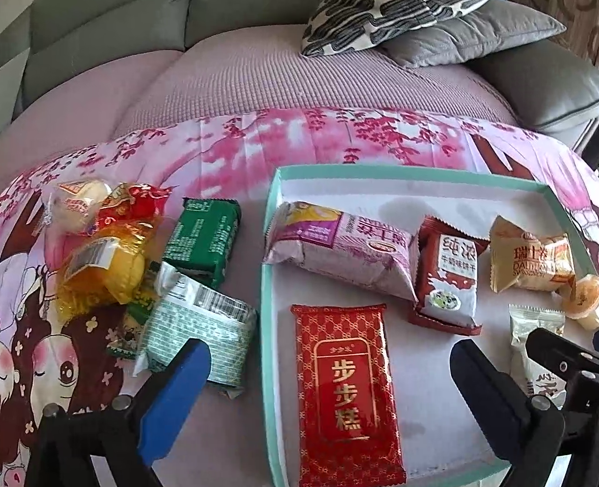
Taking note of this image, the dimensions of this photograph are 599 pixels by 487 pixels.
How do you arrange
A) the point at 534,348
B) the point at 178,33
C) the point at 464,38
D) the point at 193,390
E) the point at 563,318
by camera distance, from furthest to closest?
the point at 178,33
the point at 464,38
the point at 563,318
the point at 534,348
the point at 193,390

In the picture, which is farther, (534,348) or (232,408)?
(232,408)

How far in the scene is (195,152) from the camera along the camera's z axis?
0.917 feet

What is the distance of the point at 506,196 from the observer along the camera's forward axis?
0.753 ft

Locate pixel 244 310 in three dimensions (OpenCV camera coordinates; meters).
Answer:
(-0.032, 0.038, 0.158)

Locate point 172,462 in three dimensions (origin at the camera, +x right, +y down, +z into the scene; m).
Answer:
(-0.082, 0.130, 0.124)

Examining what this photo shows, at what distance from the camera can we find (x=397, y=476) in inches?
4.39

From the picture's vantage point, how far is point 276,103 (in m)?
0.349

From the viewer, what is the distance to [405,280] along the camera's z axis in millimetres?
153

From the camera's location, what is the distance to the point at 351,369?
14.6 centimetres

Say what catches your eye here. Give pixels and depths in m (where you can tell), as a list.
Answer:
- cream pastry packet [528,326]
- Swiss roll packet [528,260]: 0.155 m
- purple packet [343,250]: 0.159 m
- grey sofa [108,27]
- dark red milk biscuit packet [447,275]: 0.162 m
- shallow teal-rimmed box [267,295]: 0.161 m

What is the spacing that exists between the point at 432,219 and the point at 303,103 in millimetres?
251

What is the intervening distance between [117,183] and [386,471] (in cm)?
33.9

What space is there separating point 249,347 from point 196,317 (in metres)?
0.035

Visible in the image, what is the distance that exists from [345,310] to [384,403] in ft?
0.199

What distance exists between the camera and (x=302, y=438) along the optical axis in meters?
0.127

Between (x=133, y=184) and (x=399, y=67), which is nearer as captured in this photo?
(x=133, y=184)

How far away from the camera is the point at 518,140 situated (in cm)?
30.6
